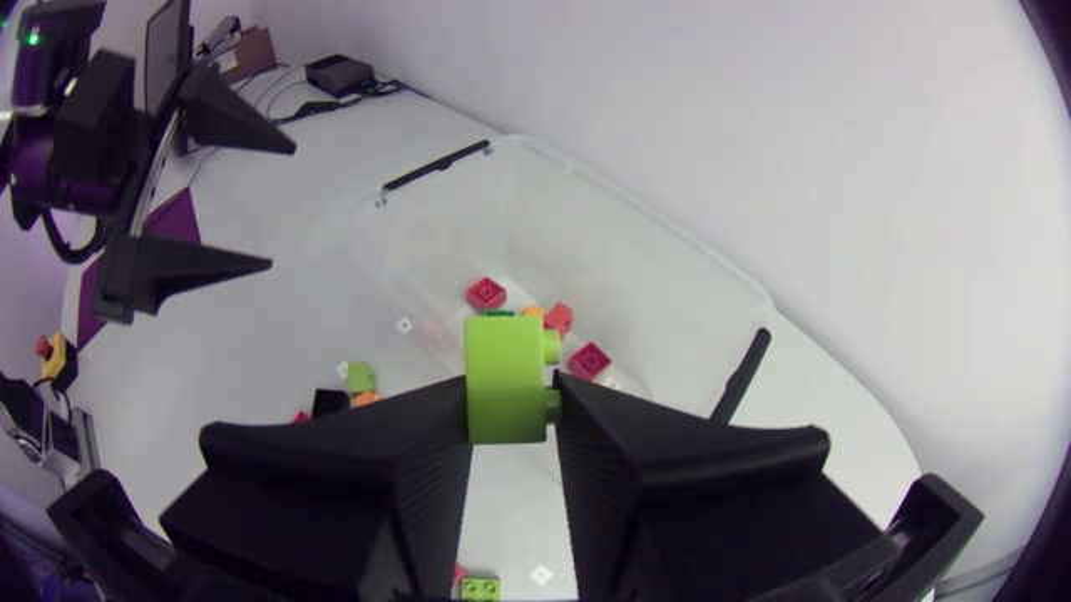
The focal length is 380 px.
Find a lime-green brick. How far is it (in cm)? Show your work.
Pixel: (499, 355)
Edges: (466, 378), (546, 375)
Size in pixels = sqrt((546 - 466)^2 + (378 - 375)^2) = 80 px
Physical size: about 2.0 cm
Depth = focal length * physical size / size in pixels = 380 * 2.0 / 80 = 9.5 cm
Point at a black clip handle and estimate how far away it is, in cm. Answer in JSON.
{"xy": [738, 377], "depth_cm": 19.2}
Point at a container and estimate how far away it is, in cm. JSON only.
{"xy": [671, 251], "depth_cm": 28.3}
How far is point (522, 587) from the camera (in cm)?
24.8
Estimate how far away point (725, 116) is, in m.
0.392
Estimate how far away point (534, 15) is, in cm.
48.4
